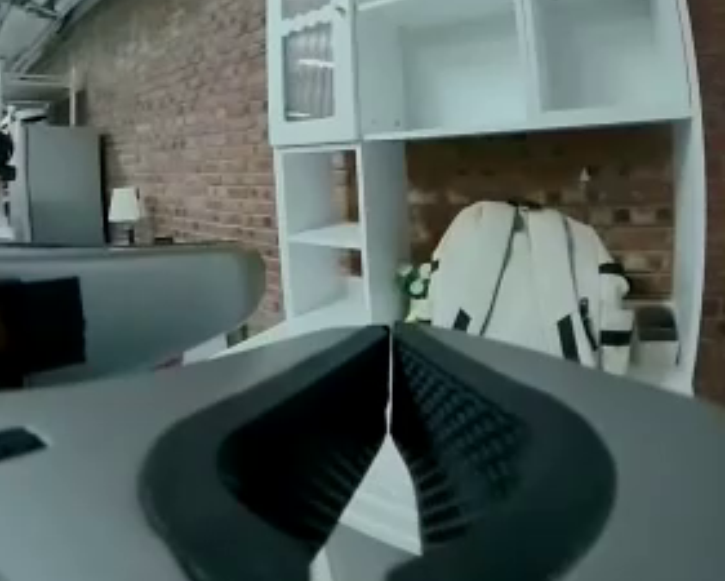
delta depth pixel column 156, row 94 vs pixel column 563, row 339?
Approximately 124.7 cm.
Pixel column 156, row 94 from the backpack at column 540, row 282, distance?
Approximately 215.5 cm.
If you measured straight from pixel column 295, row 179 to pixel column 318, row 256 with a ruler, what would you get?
Approximately 24.0 cm.
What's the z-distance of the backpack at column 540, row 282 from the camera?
Approximately 65.6 cm.
